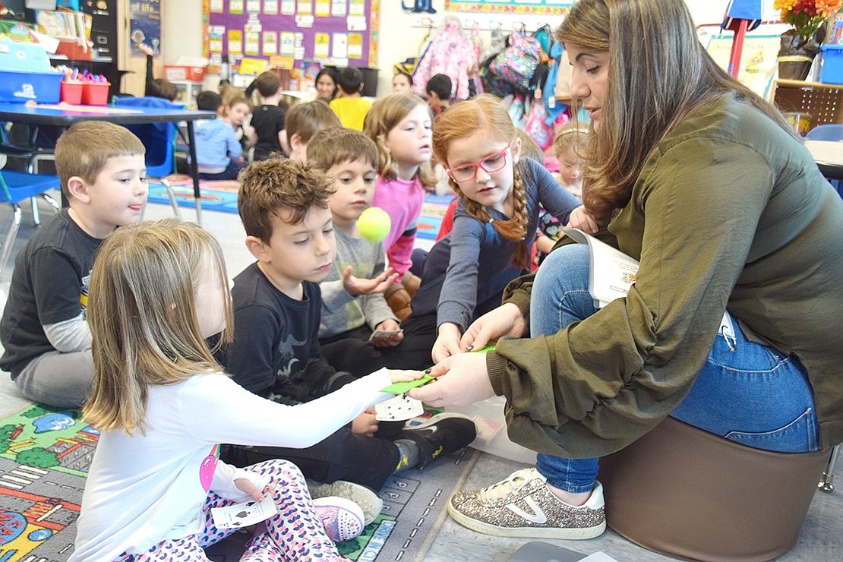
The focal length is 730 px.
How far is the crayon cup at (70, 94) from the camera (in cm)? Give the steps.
Opposite edges: (71, 80), (71, 105)
Physical size ≈ 11.4 cm
Size in the image = 105 - 80 = 25 px
Depth = focal length × physical size / size in the image = 730 × 11.4 / 25 = 332.9 cm
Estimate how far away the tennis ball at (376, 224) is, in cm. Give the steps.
Opposite edges: (373, 206), (373, 242)
Physical size ≈ 10.0 cm
Size in the image = 242 - 206 = 36 px
Depth = focal length × physical size / size in the image = 730 × 10.0 / 36 = 202.8 cm
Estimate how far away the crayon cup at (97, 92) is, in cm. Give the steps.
Opposite edges: (82, 94), (109, 94)
Physical size ≈ 12.6 cm
Size in the image = 109 - 82 = 27 px
Depth = focal length × physical size / size in the image = 730 × 12.6 / 27 = 340.7 cm
